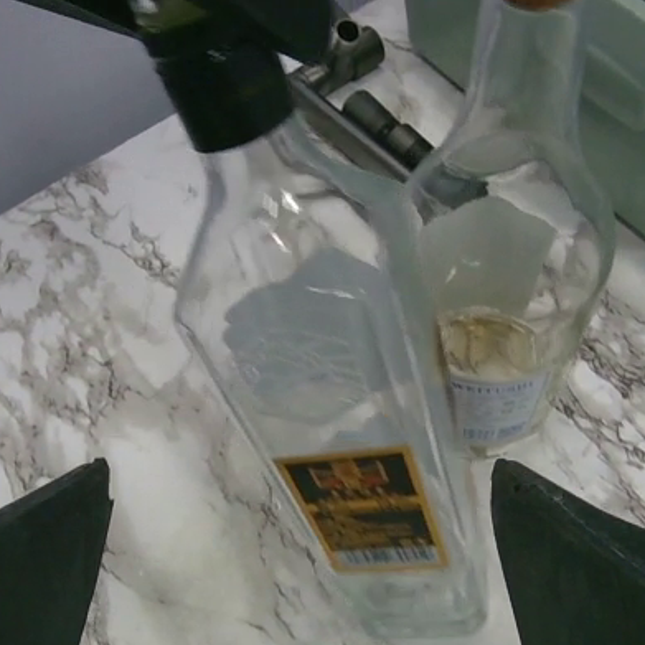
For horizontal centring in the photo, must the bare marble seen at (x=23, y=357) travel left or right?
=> right
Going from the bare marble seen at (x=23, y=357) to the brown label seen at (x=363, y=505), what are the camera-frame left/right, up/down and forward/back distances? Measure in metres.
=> 0.208 m right, 0.061 m down, 0.208 m back
